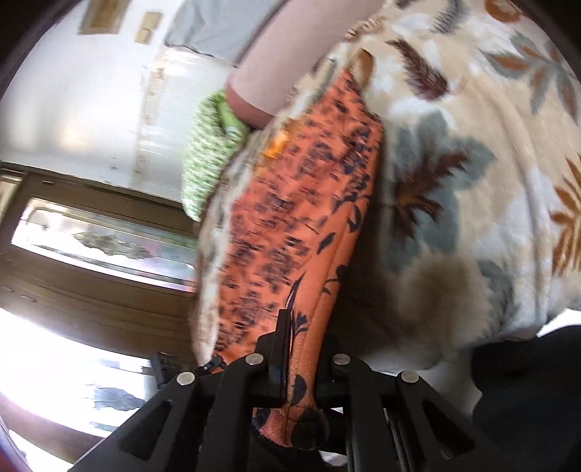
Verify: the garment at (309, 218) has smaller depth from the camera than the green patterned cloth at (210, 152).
Yes.
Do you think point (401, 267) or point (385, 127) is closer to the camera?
Point (401, 267).
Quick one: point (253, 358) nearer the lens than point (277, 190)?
Yes.
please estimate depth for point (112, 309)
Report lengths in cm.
87.0 cm.
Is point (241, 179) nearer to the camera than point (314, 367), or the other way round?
Point (314, 367).
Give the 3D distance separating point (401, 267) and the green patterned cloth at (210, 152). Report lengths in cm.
76.6 cm.
